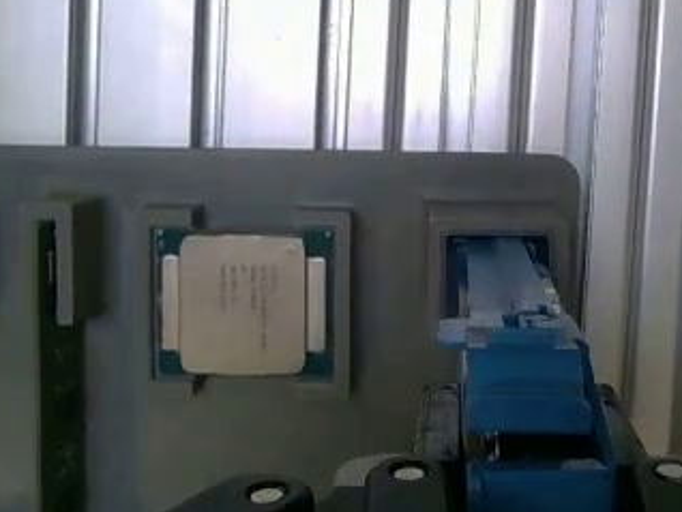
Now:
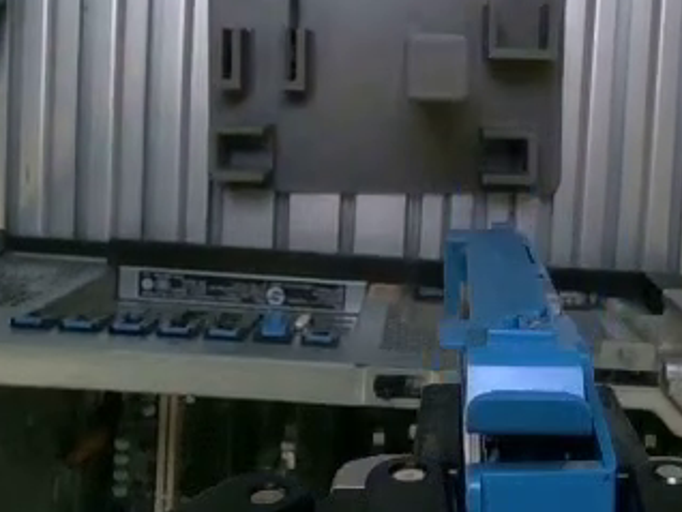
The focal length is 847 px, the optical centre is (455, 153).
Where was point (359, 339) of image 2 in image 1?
out of view
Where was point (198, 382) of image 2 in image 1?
out of view
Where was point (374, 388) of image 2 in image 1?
out of view
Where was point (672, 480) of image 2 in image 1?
on the gripper
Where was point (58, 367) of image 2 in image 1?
out of view
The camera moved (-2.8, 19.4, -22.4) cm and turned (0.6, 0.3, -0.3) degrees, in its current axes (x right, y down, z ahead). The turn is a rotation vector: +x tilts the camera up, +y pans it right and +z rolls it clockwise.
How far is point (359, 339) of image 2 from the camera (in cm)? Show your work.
Same point in image 1: out of view, so can't triangulate
Depth ≈ 37.7 cm
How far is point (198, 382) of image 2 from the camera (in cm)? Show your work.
Same point in image 1: out of view, so can't triangulate
Depth ≈ 33.6 cm
